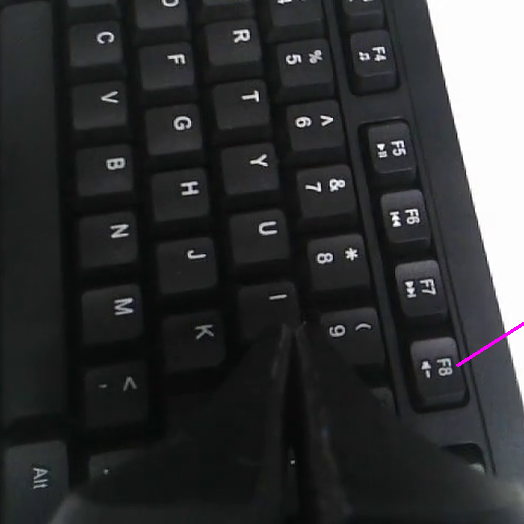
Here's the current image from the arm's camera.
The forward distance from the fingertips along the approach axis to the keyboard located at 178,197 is 3.5 cm.
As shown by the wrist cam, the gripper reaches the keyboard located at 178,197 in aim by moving up.
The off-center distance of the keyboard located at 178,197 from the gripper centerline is 2.9 cm to the left.
